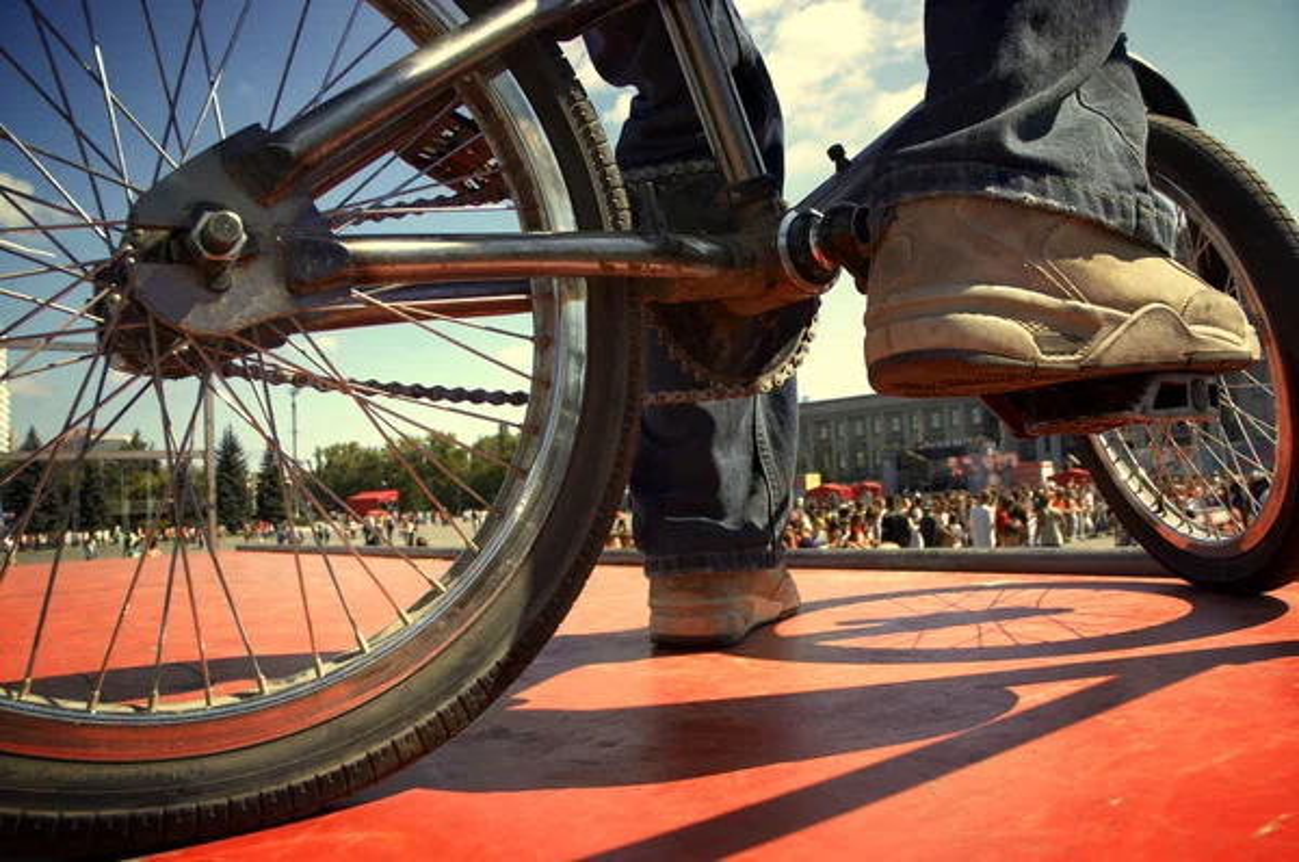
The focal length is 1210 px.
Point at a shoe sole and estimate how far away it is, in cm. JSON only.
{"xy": [1035, 367], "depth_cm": 79.0}
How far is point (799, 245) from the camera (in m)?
0.919
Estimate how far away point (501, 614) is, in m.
0.741
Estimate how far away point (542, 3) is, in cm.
81.0
